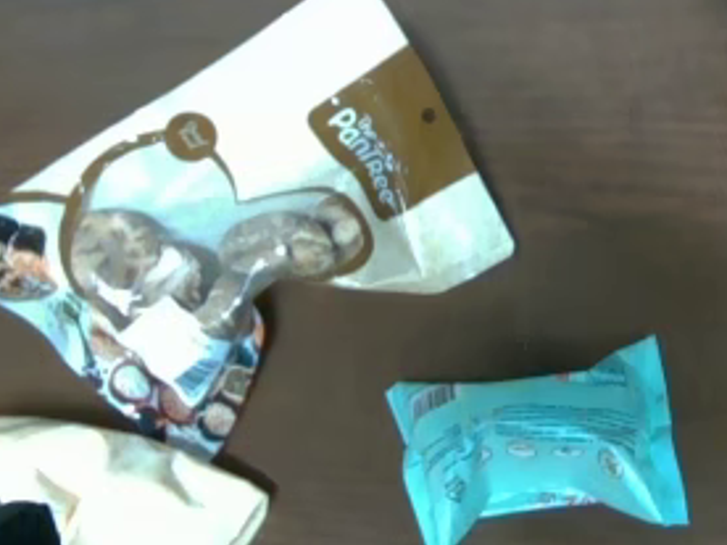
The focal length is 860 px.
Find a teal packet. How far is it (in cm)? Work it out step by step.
Pixel: (546, 443)
Edges: (407, 477), (669, 431)
Size in the image = √((669 − 407)² + (477 − 431)²) = 266 px
Actual size ≈ 11.1 cm
Distance from the camera = focal length × actual size / size in the image = 860 × 11.1 / 266 = 35.9 cm
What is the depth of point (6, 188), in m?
0.509
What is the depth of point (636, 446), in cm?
34.1
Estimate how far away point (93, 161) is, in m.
0.391
